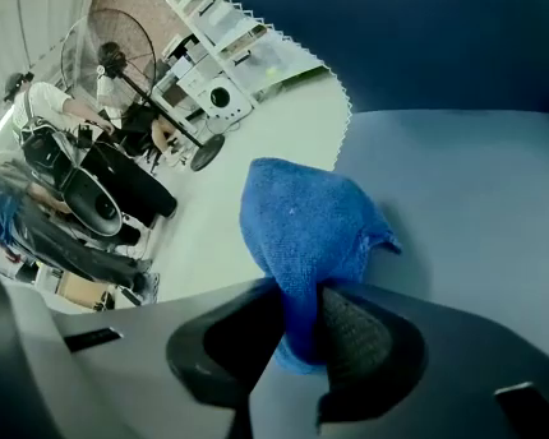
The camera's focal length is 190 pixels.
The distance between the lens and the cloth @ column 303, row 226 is 10.4 centimeters.
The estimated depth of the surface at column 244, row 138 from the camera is 140.2 centimeters.
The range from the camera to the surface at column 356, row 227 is 10.5 centimeters.
